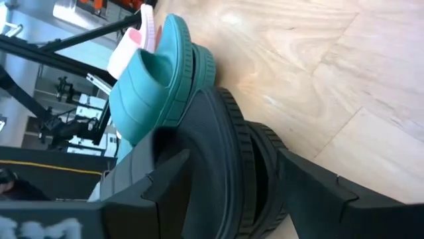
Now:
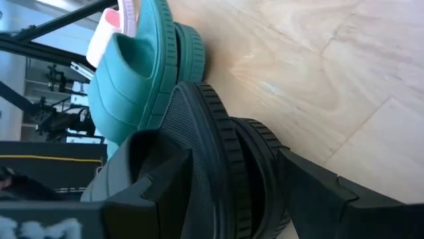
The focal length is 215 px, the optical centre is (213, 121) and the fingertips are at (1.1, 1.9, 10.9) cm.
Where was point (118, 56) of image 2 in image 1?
[141, 66]
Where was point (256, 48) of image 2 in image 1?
[260, 67]
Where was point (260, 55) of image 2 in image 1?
[262, 73]
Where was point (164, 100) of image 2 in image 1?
[178, 107]
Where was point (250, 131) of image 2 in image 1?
[259, 133]
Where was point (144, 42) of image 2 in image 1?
[163, 57]
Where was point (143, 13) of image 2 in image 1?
[165, 34]
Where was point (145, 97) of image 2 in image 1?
[162, 103]
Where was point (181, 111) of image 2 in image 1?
[202, 110]
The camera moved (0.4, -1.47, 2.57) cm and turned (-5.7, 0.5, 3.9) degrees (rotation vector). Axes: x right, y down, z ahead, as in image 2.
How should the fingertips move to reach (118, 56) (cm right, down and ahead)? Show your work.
Match in image 1: (141, 66)
Lens distortion: small, but the point shifts too little to triangulate reliably
Depth: about 19.3 cm
Right of the camera = (x - centre x) * depth / focal length = (118 - 213) * 19.3 / 215 = -8.5 cm
Down from the camera = (y - centre y) * depth / focal length = (56 - 121) * 19.3 / 215 = -5.8 cm
Offset = (right, down, depth) - fingertips = (-8.5, -5.8, 19.3) - (1.1, 1.9, 10.9) = (-9.6, -7.7, 8.4) cm
Would closing now pinch that exact spot? no
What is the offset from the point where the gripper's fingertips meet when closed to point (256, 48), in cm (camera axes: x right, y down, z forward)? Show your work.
Match in image 1: (260, 67)
Lens distortion: small
With the camera's turn undone = (260, 67) rotated by (5.7, -0.5, -3.9) degrees = (255, 41)
Disparity in y = 41 - 48 = -7 px, too small to triangulate
Depth: about 16.5 cm
Right of the camera = (x - centre x) * depth / focal length = (256 - 213) * 16.5 / 215 = 3.3 cm
Down from the camera = (y - centre y) * depth / focal length = (48 - 121) * 16.5 / 215 = -5.6 cm
Offset = (right, down, depth) - fingertips = (3.3, -5.6, 16.5) - (1.1, 1.9, 10.9) = (2.2, -7.5, 5.6) cm
Would closing now pinch that exact spot? no
